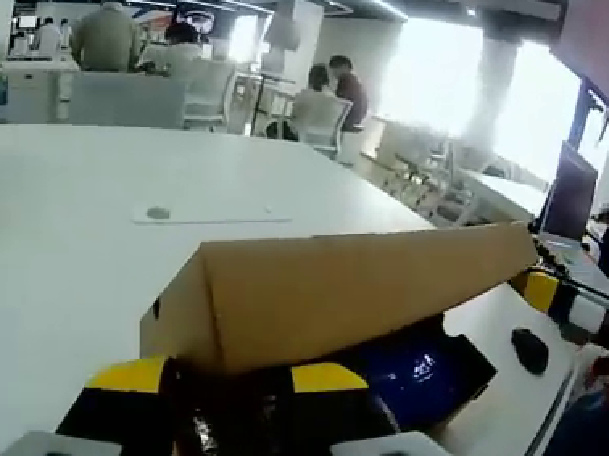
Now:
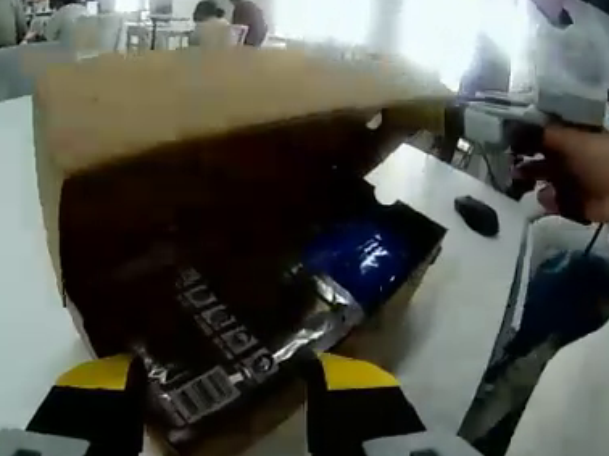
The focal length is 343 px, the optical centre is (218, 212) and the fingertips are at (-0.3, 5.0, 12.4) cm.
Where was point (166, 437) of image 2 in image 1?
out of view
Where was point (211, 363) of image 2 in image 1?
[259, 454]
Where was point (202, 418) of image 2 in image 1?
out of view
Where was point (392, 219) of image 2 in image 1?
[451, 350]
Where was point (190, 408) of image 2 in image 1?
out of view
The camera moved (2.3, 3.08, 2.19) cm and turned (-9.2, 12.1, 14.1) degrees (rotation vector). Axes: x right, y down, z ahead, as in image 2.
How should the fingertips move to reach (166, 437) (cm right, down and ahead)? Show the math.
Match in image 1: out of view, so can't triangulate
Estimated depth ≈ 14.1 cm
Right of the camera ≈ -2.6 cm
Down from the camera ≈ 11.1 cm
Offset = (right, down, depth) - fingertips = (-2.6, 11.1, 14.1) - (-0.3, 5.0, 12.4) = (-2.3, 6.1, 1.7) cm
Is that point where the fingertips would close? no
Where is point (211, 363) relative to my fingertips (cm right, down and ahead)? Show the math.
Match in image 1: (259, 454)
Lens distortion: too large to triangulate
Estimated depth ≈ 18.1 cm
Right of the camera ≈ -0.4 cm
Down from the camera ≈ 8.6 cm
Offset = (right, down, depth) - fingertips = (-0.4, 8.6, 18.1) - (-0.3, 5.0, 12.4) = (-0.1, 3.6, 5.7) cm
Is that point where the fingertips would close? no
